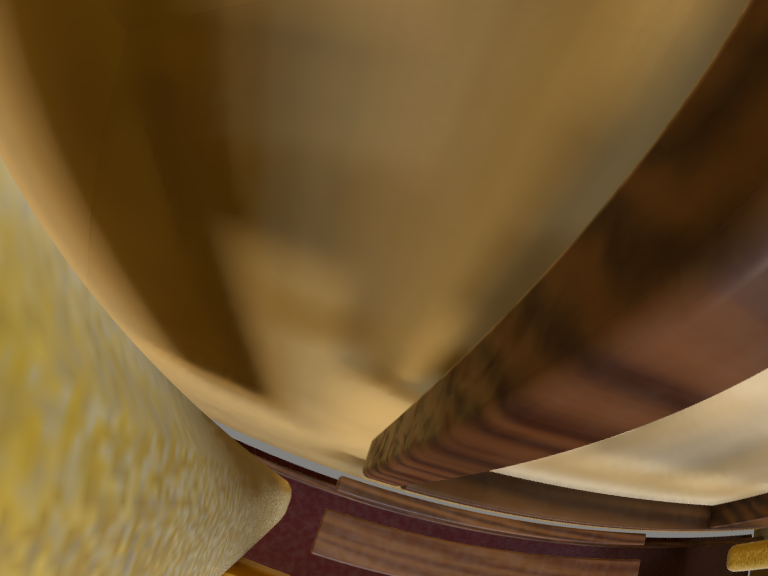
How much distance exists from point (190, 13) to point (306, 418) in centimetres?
96.7

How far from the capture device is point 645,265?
7.9 centimetres

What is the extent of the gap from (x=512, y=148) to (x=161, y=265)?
1.594ft

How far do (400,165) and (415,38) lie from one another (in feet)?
0.291

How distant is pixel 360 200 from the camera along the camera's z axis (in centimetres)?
27.8

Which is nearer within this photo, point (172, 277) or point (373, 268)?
point (373, 268)

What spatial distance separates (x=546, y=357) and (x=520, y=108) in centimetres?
14.0

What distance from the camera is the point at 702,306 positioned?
0.203ft

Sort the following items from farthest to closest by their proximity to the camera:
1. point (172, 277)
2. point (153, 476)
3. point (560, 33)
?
point (172, 277)
point (560, 33)
point (153, 476)

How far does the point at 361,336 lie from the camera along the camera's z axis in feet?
1.510

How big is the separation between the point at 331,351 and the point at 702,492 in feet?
2.178

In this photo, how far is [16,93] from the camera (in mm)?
255

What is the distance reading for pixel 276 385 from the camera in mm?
784

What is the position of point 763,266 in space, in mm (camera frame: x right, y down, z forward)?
(74, -4, 47)

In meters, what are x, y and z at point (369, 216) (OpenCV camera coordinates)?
(-0.011, -0.055, 0.289)

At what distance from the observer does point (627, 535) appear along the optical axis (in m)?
1.197

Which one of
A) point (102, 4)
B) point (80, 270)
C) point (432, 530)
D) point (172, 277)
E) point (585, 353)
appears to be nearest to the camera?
point (585, 353)

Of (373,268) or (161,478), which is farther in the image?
(373,268)

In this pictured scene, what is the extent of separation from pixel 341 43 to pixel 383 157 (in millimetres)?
82

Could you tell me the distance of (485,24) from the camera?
0.151 m

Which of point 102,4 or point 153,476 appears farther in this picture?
point 102,4

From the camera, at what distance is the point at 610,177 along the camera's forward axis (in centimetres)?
19.5

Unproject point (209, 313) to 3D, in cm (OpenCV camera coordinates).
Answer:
(-28.1, 4.1, 56.4)
